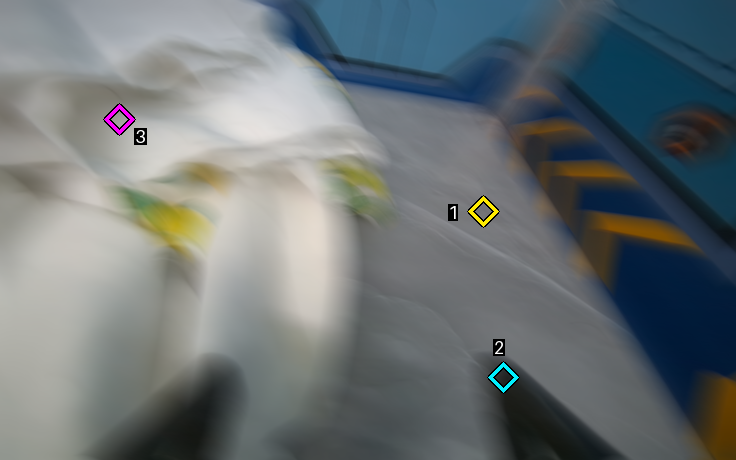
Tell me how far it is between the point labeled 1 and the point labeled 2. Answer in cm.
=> 22.4
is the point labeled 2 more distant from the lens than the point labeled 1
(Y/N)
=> N
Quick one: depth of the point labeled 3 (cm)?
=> 9.9
